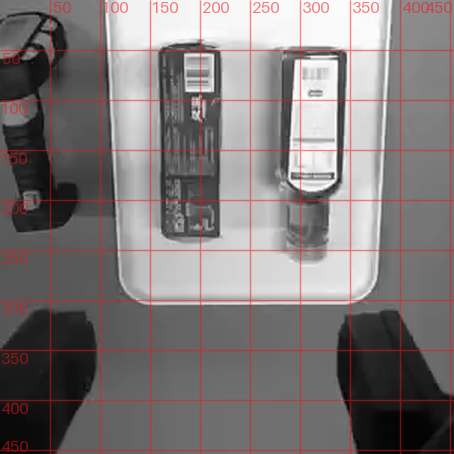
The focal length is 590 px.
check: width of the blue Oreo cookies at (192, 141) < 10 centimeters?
Yes

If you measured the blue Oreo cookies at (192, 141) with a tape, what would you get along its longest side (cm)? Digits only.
17.5

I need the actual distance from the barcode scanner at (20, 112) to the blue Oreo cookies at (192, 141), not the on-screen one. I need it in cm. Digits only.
14.6

